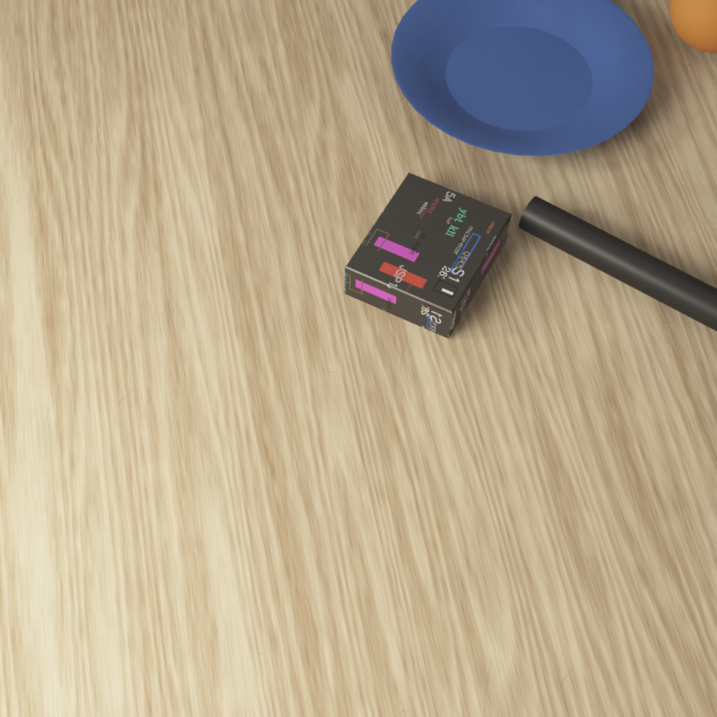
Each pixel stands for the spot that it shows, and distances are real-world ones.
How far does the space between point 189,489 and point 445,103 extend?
13.93 inches

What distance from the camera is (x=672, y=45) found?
39.76 inches

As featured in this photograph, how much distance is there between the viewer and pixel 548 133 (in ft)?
3.104

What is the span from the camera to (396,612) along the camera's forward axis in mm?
748

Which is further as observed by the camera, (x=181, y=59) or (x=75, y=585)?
(x=181, y=59)

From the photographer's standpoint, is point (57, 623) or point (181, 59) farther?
point (181, 59)

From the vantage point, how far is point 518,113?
0.961 meters

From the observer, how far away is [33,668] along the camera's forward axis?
28.53 inches

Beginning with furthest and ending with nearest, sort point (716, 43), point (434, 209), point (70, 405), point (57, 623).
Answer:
point (716, 43), point (434, 209), point (70, 405), point (57, 623)

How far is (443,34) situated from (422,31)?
18 mm

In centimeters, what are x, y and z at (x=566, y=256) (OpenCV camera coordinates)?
(14.0, -6.9, 89.3)

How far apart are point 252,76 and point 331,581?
410 mm

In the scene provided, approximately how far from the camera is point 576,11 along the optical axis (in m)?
1.008

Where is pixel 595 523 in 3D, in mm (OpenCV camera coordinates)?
(140, 98, 782)

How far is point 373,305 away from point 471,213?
0.090 metres

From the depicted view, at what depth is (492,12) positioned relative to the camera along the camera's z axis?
1.013 metres

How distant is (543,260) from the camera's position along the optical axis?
2.923ft

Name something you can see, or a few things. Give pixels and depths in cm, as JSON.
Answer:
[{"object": "plate", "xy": [523, 72], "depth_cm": 98.5}]
